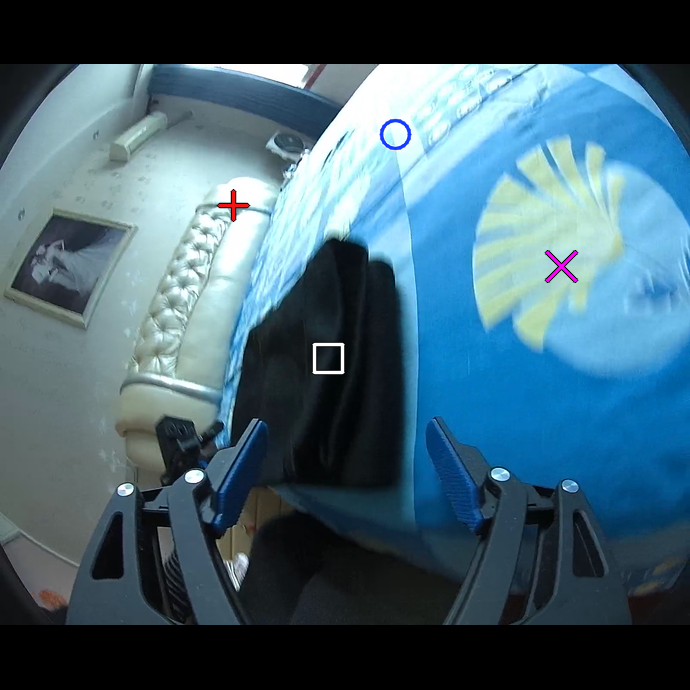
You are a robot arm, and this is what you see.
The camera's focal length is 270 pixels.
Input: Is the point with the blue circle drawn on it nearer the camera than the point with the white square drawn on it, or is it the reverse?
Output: the point with the white square drawn on it
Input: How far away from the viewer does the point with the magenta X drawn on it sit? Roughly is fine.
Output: roughly 9 cm
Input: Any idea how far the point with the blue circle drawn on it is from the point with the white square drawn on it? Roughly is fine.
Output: roughly 34 cm
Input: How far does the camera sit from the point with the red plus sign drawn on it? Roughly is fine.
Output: roughly 146 cm
